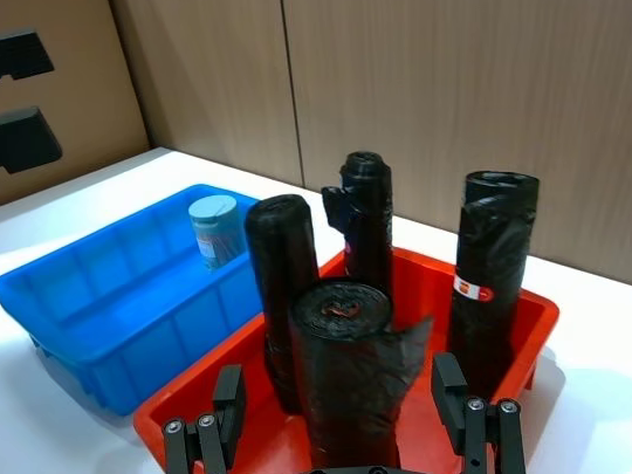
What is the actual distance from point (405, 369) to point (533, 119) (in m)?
0.337

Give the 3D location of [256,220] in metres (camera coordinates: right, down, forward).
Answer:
(-0.034, -0.010, 0.270)

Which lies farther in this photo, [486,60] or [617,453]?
[486,60]

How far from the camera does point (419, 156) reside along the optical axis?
1.737 feet

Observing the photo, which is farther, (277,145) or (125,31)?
(125,31)

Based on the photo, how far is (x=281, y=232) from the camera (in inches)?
10.55

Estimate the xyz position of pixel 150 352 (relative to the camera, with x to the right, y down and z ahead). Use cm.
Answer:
(-12.6, 8.8, 35.5)

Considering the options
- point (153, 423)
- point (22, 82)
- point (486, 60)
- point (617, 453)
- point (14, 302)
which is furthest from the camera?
point (22, 82)

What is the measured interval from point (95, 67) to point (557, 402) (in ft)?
2.680

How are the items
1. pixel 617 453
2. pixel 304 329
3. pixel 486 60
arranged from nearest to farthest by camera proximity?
pixel 304 329 < pixel 617 453 < pixel 486 60

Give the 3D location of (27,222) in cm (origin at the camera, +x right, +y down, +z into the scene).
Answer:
(-41.4, -2.0, 66.7)

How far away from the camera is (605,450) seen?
302mm

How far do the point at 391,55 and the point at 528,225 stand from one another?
289mm

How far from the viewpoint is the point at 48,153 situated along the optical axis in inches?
6.41

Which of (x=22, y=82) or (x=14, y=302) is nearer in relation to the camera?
(x=14, y=302)

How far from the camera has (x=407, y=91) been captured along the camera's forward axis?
0.501m

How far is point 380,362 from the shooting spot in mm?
183

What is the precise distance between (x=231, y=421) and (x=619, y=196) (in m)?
0.414

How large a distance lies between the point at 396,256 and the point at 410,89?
0.211 m

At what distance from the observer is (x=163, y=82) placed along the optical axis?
0.790 m

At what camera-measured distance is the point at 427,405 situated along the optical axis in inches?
13.36

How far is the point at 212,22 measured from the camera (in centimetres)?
64.9

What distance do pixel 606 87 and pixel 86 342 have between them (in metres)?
0.517
